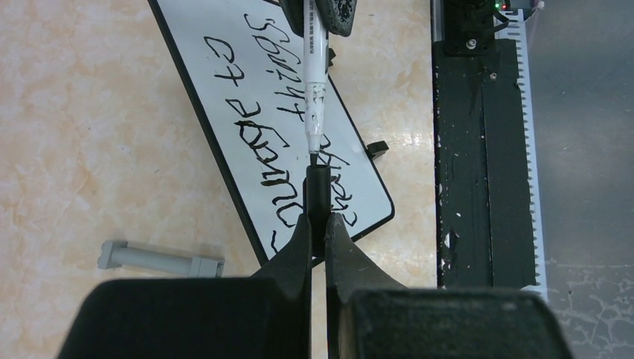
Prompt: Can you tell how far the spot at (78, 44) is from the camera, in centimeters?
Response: 44.8 cm.

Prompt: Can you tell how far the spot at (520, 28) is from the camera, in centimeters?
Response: 45.6 cm.

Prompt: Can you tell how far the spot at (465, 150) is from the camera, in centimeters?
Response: 42.5 cm.

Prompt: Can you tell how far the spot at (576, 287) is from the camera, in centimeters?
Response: 39.1 cm.

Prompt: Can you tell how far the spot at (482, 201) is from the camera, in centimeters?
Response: 41.1 cm.

